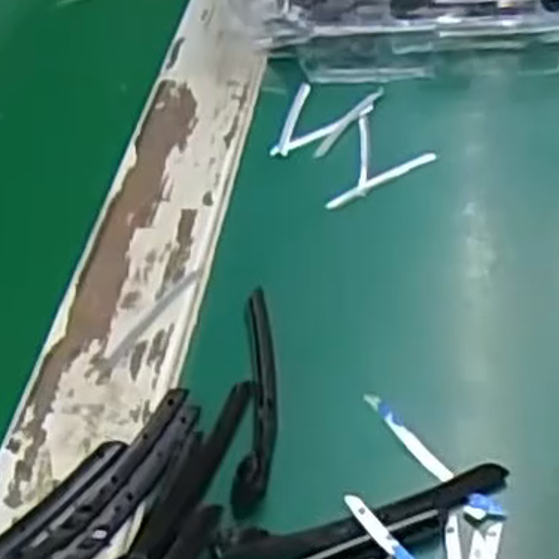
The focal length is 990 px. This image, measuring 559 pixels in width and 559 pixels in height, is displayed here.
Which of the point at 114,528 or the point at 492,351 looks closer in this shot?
the point at 114,528

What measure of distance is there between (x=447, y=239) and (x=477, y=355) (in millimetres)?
49

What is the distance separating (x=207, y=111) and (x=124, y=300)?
0.335ft

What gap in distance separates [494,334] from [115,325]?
0.355 ft

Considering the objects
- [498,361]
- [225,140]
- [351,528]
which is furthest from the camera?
[225,140]

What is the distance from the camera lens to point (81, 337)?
0.939 feet

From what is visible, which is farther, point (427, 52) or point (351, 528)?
point (427, 52)

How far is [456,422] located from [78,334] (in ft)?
0.360

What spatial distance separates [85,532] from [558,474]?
114 millimetres

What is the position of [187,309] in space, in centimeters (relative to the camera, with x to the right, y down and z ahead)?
(-2.7, 0.9, 29.2)

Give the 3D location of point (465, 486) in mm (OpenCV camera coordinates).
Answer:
(45, 50, 246)

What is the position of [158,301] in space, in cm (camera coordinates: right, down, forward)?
(-3.6, 0.7, 29.5)

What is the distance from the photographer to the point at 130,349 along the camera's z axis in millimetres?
282

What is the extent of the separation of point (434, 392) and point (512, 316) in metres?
0.037

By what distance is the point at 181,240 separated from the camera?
1.035ft

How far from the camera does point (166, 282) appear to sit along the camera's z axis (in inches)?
11.88

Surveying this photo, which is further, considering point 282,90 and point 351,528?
point 282,90

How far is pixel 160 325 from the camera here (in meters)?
0.287

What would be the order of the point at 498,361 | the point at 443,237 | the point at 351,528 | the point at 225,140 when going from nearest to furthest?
the point at 351,528 → the point at 498,361 → the point at 443,237 → the point at 225,140

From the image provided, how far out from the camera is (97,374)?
0.275 meters

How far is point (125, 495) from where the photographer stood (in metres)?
0.244

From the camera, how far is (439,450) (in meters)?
0.252

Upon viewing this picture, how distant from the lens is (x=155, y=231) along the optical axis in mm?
318
